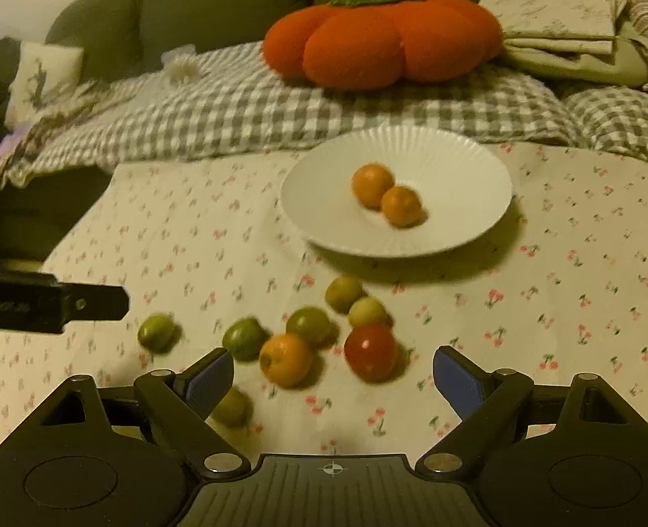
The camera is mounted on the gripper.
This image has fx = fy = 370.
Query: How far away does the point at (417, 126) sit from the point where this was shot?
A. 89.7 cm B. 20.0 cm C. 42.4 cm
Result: C
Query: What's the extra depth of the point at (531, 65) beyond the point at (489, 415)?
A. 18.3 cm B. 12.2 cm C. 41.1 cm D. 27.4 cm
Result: C
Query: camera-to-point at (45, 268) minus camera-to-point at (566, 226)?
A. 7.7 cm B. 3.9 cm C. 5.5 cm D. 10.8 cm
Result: D
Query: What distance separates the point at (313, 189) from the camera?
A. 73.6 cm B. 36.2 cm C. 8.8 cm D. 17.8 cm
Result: B
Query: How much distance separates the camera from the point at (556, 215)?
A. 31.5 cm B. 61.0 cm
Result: A
